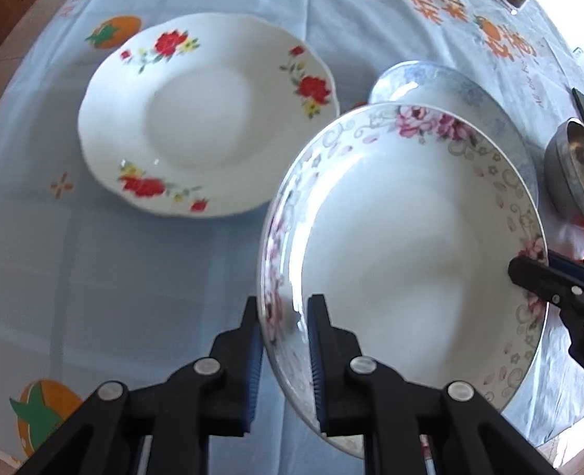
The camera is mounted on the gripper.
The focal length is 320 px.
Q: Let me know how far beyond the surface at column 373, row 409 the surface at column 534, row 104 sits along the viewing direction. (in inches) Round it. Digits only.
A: 10
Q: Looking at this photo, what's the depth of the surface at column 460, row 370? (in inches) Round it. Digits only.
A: 6
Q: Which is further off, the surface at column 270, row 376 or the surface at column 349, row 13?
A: surface at column 349, row 13
